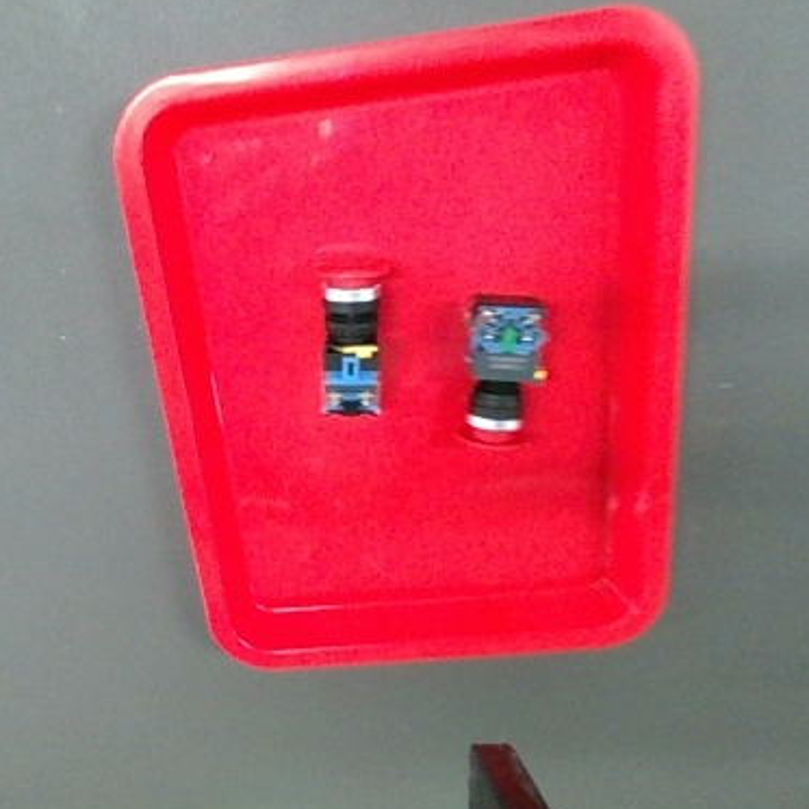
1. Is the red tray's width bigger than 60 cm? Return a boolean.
false
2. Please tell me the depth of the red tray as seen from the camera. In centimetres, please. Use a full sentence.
The camera is separated from the red tray by 47.4 cm.
